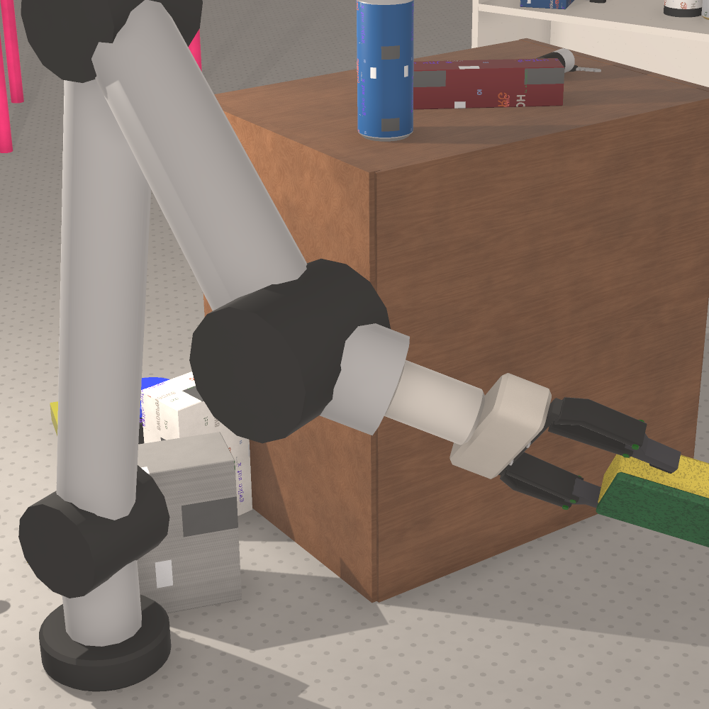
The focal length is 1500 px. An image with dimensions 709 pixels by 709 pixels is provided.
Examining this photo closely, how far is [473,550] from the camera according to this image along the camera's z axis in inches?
62.03

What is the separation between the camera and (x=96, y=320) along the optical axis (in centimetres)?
124.0

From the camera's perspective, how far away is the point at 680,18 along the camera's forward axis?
270.2 centimetres

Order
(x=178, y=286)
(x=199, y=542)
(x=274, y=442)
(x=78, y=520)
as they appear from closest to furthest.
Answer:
(x=78, y=520)
(x=199, y=542)
(x=274, y=442)
(x=178, y=286)

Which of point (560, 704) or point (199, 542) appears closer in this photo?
point (560, 704)

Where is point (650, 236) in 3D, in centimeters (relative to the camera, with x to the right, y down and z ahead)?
(30.9, -12.3, 156.9)

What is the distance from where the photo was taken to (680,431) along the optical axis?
171.0cm

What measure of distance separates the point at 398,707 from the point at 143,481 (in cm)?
31.2

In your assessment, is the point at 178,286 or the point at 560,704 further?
the point at 178,286

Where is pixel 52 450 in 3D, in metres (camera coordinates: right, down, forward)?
(-0.367, 0.117, 1.825)

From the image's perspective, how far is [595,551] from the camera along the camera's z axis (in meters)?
1.603

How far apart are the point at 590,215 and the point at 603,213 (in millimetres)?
18

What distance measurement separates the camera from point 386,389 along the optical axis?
3.198ft

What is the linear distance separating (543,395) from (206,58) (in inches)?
111.41

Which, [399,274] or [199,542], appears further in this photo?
[199,542]

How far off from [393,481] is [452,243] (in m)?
0.242

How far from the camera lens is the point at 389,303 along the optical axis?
139.3 cm

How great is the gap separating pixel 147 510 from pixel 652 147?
624 millimetres

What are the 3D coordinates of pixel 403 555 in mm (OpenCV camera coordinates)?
(50, 203, 1518)

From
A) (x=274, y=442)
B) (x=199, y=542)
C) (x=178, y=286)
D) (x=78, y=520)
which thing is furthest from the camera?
(x=178, y=286)

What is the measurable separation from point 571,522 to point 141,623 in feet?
1.640

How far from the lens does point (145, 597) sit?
147.1 centimetres

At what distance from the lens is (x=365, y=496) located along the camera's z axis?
1478mm
